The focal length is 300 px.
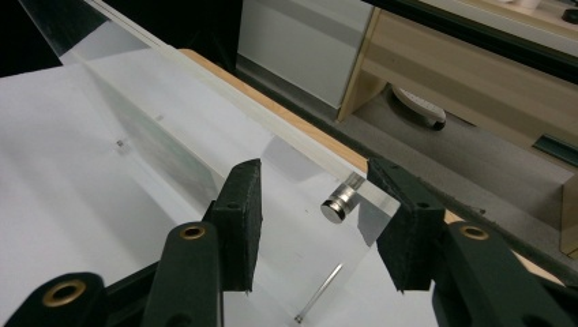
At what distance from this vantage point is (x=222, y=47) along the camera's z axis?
4.912ft

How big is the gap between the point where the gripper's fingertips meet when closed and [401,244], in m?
0.04

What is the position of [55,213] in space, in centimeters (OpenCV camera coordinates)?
(-24.4, 5.2, 30.8)

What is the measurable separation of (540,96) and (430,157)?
564mm

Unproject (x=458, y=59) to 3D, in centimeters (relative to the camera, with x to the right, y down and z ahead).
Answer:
(66.4, -40.6, 114.9)

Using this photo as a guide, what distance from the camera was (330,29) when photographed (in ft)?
4.58

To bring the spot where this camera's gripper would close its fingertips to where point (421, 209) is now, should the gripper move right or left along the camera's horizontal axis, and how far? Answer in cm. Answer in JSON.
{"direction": "right", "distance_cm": 2.3}

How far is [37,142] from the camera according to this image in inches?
14.69

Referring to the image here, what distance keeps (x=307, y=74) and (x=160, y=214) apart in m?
1.41

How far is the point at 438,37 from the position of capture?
3.795 ft

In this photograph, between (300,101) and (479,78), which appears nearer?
(479,78)

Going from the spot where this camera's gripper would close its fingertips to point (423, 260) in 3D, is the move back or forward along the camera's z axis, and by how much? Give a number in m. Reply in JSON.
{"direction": "back", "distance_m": 0.038}

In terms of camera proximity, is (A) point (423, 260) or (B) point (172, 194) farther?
(B) point (172, 194)

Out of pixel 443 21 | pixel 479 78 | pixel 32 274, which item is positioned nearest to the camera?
pixel 32 274

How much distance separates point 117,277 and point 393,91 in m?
2.03

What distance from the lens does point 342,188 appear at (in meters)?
0.08

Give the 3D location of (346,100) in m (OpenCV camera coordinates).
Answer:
(0.304, -0.328, 1.542)

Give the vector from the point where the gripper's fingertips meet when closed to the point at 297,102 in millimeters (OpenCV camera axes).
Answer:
(45, -352, 1586)

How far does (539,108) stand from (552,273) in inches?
25.22

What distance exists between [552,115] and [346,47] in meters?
0.84

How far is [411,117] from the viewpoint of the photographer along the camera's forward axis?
180.2cm

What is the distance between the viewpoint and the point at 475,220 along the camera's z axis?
127.2 centimetres

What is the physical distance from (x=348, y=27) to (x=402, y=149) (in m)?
0.67

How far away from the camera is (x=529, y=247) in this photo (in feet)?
3.99

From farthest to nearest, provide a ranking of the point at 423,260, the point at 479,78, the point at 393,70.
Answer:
1. the point at 393,70
2. the point at 479,78
3. the point at 423,260

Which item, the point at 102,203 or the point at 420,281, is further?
the point at 102,203

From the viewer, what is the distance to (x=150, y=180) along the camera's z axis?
36.1 centimetres
